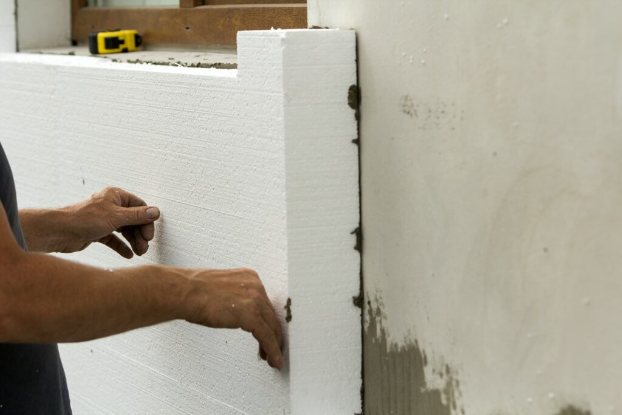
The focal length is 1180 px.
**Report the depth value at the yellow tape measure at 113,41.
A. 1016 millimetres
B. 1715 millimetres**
B

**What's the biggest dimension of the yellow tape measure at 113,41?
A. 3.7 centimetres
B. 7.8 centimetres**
B

